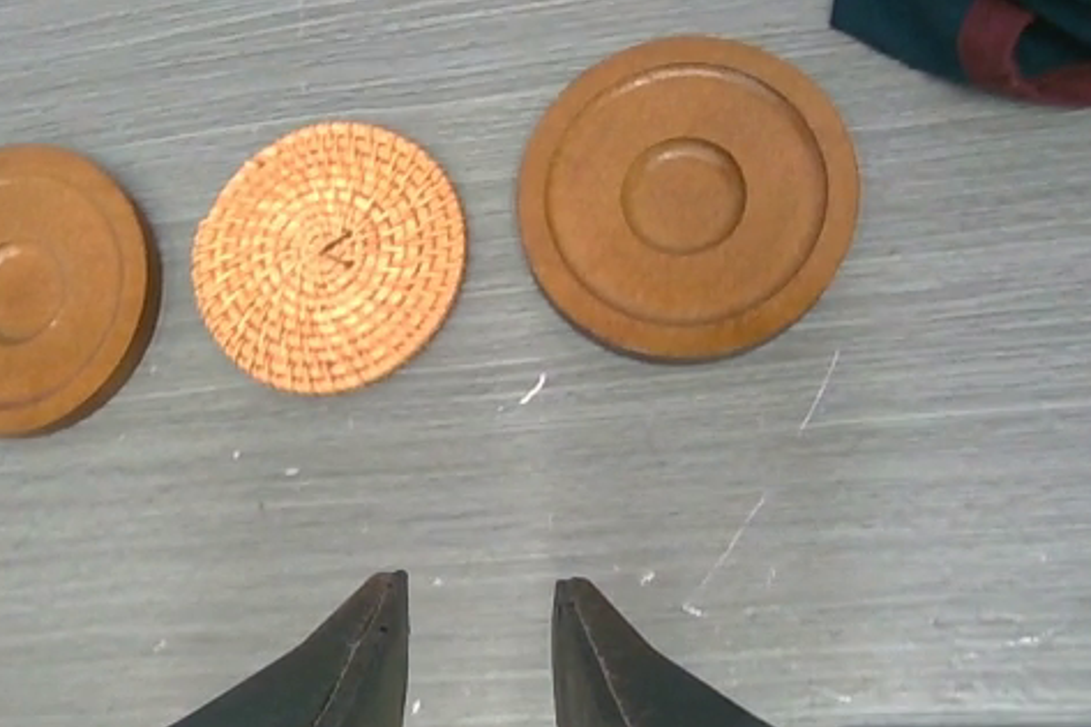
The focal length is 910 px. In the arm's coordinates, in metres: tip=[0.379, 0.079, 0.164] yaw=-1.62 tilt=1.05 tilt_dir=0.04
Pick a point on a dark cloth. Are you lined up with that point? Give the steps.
Dark cloth: at (1048, 12)
Where the gripper would land if lowered straight down: (556, 619)
Offset right in the image ≈ 0.151 m
Offset up in the image ≈ 0.176 m
Image right, in the arm's axes = (cos(yaw), sin(yaw)) = (cos(-1.62), sin(-1.62)) = (-0.049, -0.999)
Image up, in the arm's axes = (-sin(yaw), cos(yaw)) = (0.999, -0.049)
Move = offset right × image right + offset up × image up = 0.151 × (-0.049, -0.999) + 0.176 × (0.999, -0.049) = (0.168, -0.159) m
New position = tip + move = (0.379, 0.079) + (0.168, -0.159) = (0.547, -0.080) m
Length of the move = √(0.168² + (-0.159)²) = 0.231 m
Lined up (within 0.02 m)? 0.231 ≥ 0.02, so no
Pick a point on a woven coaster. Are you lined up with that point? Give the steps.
Woven coaster: at (330, 245)
Where the gripper would land if lowered straight down: (556, 619)
Offset right in the image ≈ -0.076 m
Offset up in the image ≈ 0.128 m
Image right, in the arm's axes = (cos(yaw), sin(yaw)) = (cos(-1.62), sin(-1.62)) = (-0.049, -0.999)
Image up, in the arm's axes = (-sin(yaw), cos(yaw)) = (0.999, -0.049)
Move = offset right × image right + offset up × image up = -0.076 × (-0.049, -0.999) + 0.128 × (0.999, -0.049) = (0.132, 0.070) m
New position = tip + move = (0.379, 0.079) + (0.132, 0.070) = (0.511, 0.149) m
Length of the move = √(0.132² + 0.070²) = 0.149 m
Lined up (within 0.02 m)? 0.149 ≥ 0.02, so no
